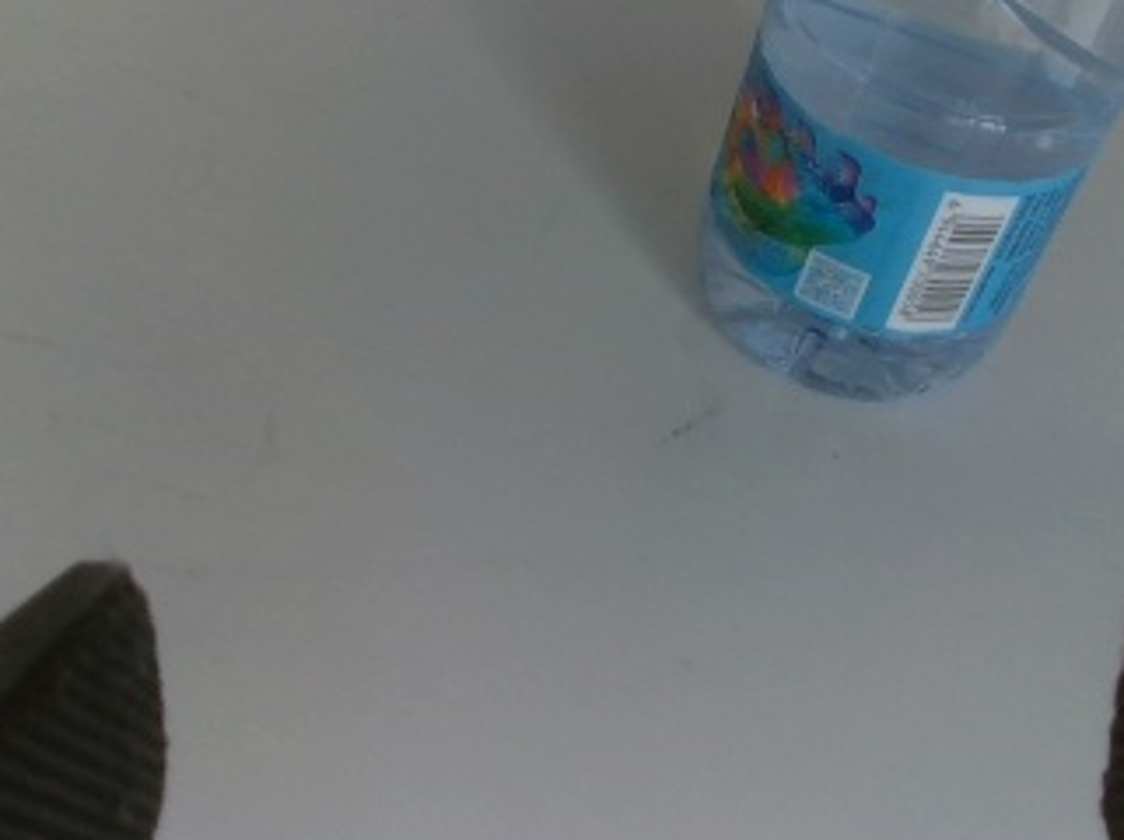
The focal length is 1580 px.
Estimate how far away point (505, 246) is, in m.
0.321
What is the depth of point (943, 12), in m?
0.257
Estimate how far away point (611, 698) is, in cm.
24.9
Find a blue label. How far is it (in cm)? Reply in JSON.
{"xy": [901, 246], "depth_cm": 27.4}
